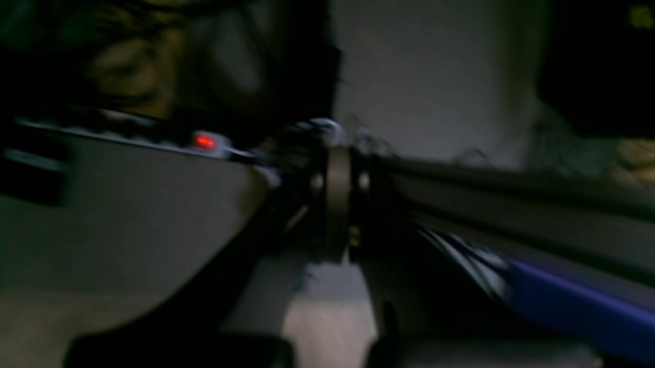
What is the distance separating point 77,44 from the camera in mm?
503

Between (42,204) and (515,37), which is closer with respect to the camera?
(42,204)

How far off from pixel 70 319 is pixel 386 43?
40.29 inches

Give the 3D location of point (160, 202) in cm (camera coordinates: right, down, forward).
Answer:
(-38.5, 3.5, 62.0)

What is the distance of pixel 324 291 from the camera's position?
0.785m

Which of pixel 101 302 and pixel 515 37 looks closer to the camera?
pixel 101 302

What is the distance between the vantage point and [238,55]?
63.0 cm

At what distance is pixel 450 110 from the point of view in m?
0.939

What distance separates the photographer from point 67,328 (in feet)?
1.885

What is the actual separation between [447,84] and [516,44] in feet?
1.154

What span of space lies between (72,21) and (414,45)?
823mm

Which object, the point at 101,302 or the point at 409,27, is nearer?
the point at 101,302

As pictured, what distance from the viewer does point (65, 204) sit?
545mm

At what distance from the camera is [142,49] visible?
0.551 m

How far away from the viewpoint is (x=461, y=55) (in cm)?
92.8

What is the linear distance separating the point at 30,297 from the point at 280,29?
0.778m

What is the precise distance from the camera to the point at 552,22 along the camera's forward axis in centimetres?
105.8

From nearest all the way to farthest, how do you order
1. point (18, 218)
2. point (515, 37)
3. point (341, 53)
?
point (18, 218)
point (341, 53)
point (515, 37)

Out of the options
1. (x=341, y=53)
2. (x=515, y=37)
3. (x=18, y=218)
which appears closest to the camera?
(x=18, y=218)

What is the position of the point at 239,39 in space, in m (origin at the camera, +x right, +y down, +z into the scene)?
(-0.210, -0.334, 0.626)

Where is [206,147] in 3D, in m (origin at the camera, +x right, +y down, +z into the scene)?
(-0.248, -0.077, 0.547)

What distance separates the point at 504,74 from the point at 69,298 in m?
1.414

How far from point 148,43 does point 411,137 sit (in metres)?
0.724
